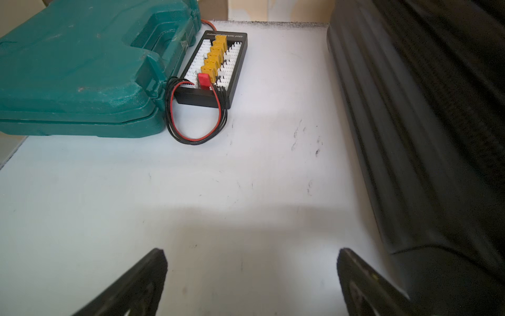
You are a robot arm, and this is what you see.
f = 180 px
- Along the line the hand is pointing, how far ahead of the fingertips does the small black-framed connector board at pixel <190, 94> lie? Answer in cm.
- 14.7 cm
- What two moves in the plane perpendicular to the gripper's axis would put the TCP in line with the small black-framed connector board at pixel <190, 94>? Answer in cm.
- 7.0 cm to the left, then 5.6 cm up
